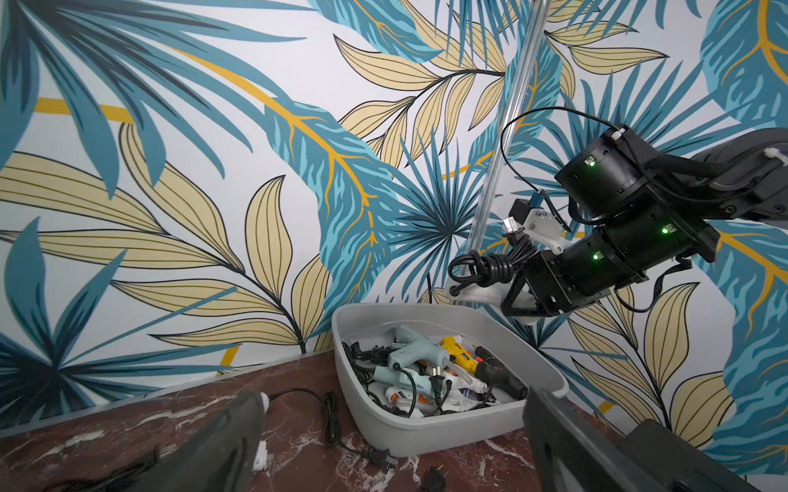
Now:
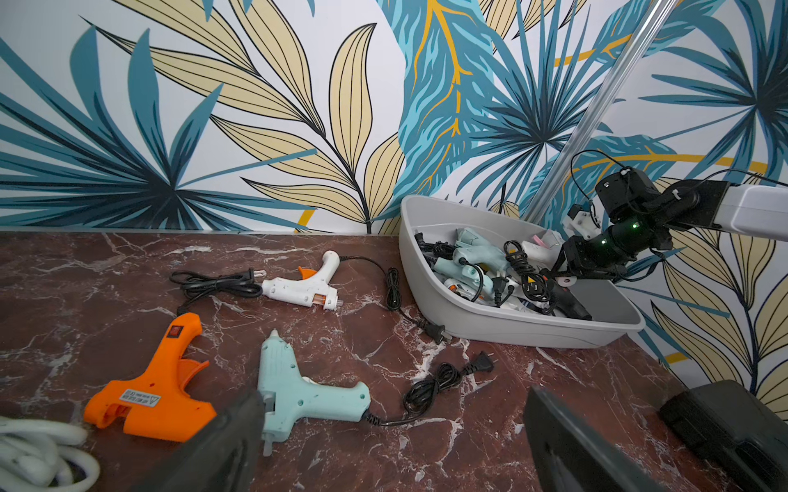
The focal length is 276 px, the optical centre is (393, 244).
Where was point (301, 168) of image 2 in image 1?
[219, 308]
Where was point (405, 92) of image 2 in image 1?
[321, 220]
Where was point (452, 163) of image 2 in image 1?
[376, 268]
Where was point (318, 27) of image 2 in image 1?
[228, 186]
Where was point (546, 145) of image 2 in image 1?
[454, 236]
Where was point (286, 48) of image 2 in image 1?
[197, 207]
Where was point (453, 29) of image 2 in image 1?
[354, 168]
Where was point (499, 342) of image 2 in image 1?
[448, 447]
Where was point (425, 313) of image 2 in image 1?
[368, 439]
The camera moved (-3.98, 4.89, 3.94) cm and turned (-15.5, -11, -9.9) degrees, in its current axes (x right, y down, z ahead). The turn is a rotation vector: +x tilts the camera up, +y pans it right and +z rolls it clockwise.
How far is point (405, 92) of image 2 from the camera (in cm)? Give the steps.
Same point in image 1: (321, 220)
Lens distortion: small, but non-square pixels can throw off triangulation
Estimated depth ~ 50.0 cm
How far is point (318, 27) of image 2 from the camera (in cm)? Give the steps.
Same point in image 1: (228, 186)
Lens distortion: small, but non-square pixels can throw off triangulation
Estimated depth ~ 39.2 cm
